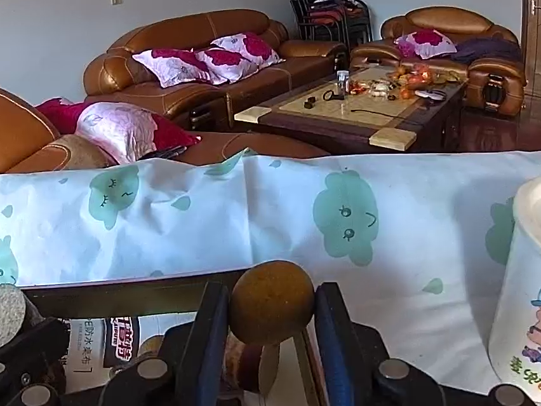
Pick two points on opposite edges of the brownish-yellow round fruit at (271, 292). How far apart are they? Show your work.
True size ≈ 2.5 cm
Endpoints: (271, 261), (271, 344)
Size in the image = 344 − 261 = 83 px
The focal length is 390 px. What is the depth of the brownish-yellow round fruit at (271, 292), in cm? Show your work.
Depth = focal length × true size / size in the image = 390 × 2.5 / 83 = 11.7 cm
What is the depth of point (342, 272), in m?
0.25
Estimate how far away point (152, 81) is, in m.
2.34
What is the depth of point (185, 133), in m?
1.56
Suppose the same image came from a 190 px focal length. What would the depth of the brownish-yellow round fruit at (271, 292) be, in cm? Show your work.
Depth = focal length × true size / size in the image = 190 × 2.5 / 83 = 5.7 cm
